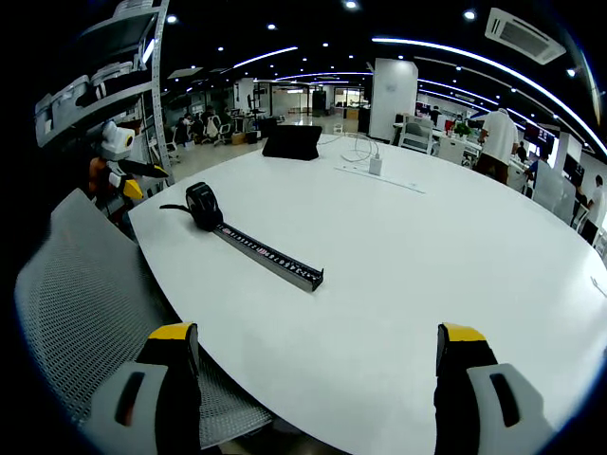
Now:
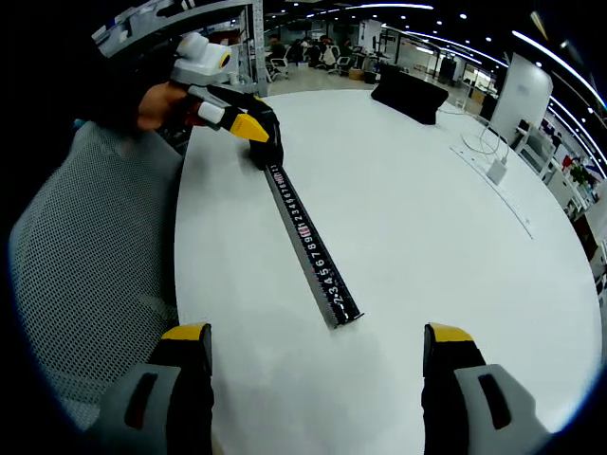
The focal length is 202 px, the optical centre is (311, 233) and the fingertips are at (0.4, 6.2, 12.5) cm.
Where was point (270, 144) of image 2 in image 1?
[211, 211]
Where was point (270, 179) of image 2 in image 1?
[221, 233]
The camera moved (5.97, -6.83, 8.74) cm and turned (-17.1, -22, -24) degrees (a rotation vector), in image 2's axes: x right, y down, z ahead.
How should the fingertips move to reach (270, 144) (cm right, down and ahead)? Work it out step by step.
Same point in image 1: (211, 211)
Lens distortion: too large to triangulate
Estimated depth ≈ 26.0 cm
Right of the camera ≈ -5.7 cm
Down from the camera ≈ -12.5 cm
From the fingertips = (right, down, depth) − fingertips = (-5.7, -12.5, 26.0) − (0.4, 6.2, 12.5) = (-6.1, -18.7, 13.5) cm
Is that point where the fingertips would close? no
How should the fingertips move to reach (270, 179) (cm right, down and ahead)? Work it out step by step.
Same point in image 1: (221, 233)
Lens distortion: too large to triangulate
Estimated depth ≈ 26.5 cm
Right of the camera ≈ -5.5 cm
Down from the camera ≈ -7.4 cm
From the fingertips = (right, down, depth) − fingertips = (-5.5, -7.4, 26.5) − (0.4, 6.2, 12.5) = (-5.9, -13.6, 14.0) cm
Is that point where the fingertips would close? no
